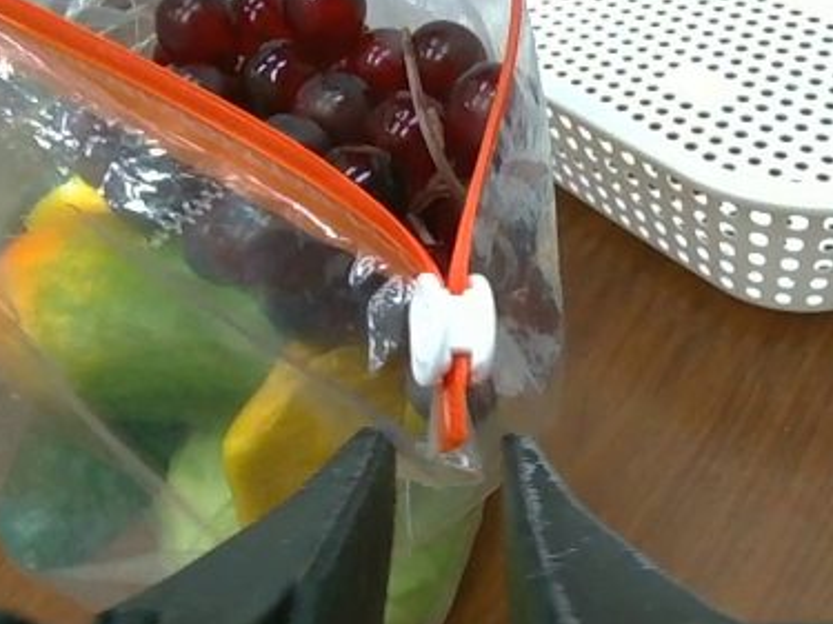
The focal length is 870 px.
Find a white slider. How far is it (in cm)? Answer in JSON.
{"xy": [449, 331], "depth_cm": 13.4}
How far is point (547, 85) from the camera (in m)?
0.327
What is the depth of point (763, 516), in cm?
29.4
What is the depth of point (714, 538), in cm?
29.2
